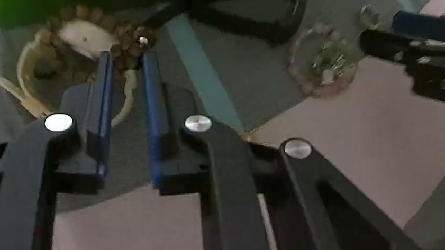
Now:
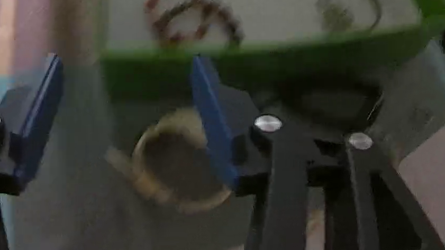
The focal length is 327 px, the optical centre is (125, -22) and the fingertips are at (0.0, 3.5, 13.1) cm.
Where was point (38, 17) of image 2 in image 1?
out of view
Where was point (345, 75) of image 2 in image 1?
out of view
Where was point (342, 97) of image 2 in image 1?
[260, 2]
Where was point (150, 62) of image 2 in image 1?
out of view
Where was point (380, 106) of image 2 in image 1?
[305, 0]
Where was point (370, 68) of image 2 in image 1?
out of view
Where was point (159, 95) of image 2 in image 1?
[44, 15]
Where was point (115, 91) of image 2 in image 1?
out of view
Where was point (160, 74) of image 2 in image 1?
out of view
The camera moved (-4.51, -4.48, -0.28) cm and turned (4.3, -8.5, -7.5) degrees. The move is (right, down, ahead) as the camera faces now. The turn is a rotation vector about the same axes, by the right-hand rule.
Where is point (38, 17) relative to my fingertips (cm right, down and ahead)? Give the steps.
In image 1: out of view, so can't triangulate
Estimated depth ≈ 24.5 cm
Right of the camera ≈ -6.8 cm
Down from the camera ≈ 3.0 cm
Offset = (right, down, depth) − fingertips = (-6.8, 3.0, 24.5) − (0.0, 3.5, 13.1) = (-6.8, -0.5, 11.4) cm
Between the fingers? no
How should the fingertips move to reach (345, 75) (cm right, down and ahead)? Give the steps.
In image 1: out of view, so can't triangulate
Estimated depth ≈ 19.9 cm
Right of the camera ≈ 16.8 cm
Down from the camera ≈ 7.4 cm
Offset = (right, down, depth) − fingertips = (16.8, 7.4, 19.9) − (0.0, 3.5, 13.1) = (16.8, 3.9, 6.8) cm
Between the fingers? no
